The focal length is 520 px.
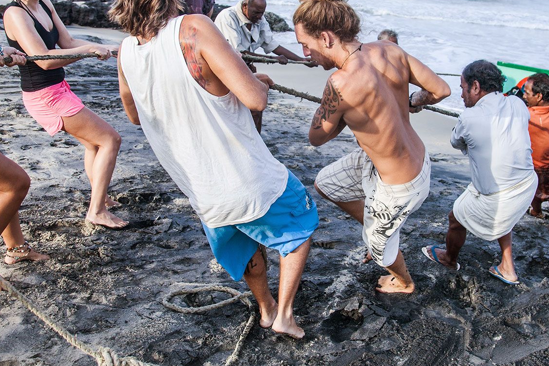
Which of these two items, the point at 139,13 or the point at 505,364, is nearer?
the point at 139,13

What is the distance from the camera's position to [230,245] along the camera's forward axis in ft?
8.99

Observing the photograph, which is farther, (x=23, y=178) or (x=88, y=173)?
(x=88, y=173)

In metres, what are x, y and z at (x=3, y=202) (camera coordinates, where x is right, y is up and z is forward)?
(-1.52, -0.09, 3.21)

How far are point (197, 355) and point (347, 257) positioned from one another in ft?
4.59

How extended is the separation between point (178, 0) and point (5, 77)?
6850mm

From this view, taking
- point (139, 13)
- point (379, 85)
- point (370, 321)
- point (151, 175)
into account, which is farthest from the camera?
point (151, 175)

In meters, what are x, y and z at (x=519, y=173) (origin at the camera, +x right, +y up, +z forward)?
(1.61, 0.06, 3.28)

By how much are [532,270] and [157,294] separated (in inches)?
107

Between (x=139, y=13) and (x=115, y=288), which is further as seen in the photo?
(x=115, y=288)

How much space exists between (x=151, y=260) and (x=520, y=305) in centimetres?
253

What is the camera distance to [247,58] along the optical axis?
14.4 ft

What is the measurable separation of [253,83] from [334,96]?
593 mm

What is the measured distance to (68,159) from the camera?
532cm

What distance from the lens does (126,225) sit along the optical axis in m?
4.21

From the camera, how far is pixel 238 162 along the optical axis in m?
2.43

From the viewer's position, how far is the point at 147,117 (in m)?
2.44

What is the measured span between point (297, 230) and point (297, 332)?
2.18 feet

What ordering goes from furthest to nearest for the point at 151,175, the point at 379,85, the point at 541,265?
the point at 151,175, the point at 541,265, the point at 379,85

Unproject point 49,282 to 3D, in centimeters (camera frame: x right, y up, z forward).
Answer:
(-137, -60, 351)

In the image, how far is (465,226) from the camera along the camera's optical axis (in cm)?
358

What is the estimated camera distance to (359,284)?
3.58m

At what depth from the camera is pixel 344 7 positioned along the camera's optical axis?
2565 millimetres
